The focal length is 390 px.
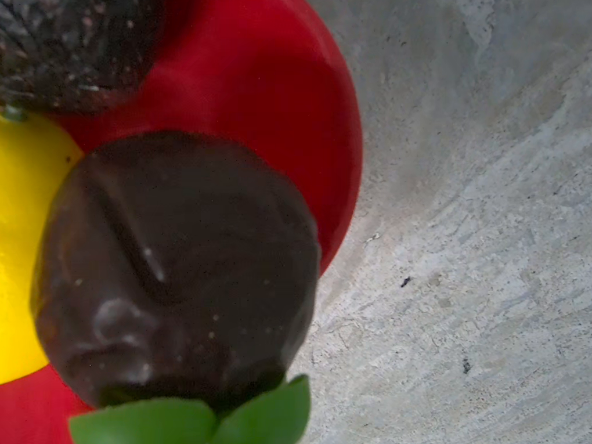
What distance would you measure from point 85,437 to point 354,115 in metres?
0.094

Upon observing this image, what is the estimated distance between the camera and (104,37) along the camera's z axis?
3.32 inches

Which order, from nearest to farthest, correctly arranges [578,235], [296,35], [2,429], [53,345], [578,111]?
[53,345] → [296,35] → [2,429] → [578,111] → [578,235]

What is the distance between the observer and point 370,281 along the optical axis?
185 millimetres

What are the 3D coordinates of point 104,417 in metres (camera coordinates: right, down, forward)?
(-0.033, 0.032, 0.061)

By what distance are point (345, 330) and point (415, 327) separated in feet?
0.113

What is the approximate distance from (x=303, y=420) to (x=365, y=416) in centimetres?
15.1

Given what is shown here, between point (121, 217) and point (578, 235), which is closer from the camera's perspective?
point (121, 217)

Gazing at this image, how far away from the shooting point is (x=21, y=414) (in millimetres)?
134

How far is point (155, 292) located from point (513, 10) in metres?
0.161

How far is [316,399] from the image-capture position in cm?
20.1

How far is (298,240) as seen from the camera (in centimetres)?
8.5

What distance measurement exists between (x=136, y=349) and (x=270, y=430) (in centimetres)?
2.9

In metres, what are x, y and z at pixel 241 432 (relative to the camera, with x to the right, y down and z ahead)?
(-0.010, 0.036, 0.068)

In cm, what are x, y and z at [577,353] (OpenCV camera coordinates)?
(14.1, 6.5, 23.4)

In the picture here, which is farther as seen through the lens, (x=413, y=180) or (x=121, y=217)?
(x=413, y=180)

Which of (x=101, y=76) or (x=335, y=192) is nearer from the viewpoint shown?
(x=101, y=76)

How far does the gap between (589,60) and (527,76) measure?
2.4cm

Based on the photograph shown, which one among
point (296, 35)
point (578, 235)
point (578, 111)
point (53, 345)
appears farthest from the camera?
point (578, 235)

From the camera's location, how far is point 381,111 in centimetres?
16.3

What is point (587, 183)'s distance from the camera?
197mm

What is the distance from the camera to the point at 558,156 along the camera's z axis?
18.9cm

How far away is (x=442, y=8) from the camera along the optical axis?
15.7cm
